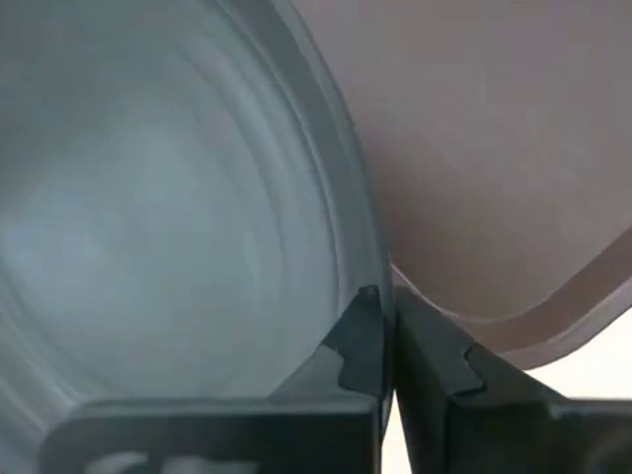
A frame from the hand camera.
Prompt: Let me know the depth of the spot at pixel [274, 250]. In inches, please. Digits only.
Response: 5.2

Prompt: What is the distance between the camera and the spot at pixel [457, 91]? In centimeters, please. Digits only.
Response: 21.2

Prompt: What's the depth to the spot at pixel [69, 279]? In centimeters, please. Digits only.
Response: 16.8

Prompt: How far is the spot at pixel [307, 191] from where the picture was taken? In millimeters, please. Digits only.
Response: 122

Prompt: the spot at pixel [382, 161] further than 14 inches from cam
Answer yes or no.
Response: No

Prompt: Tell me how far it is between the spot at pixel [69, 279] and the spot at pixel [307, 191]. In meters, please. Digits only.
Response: 0.108

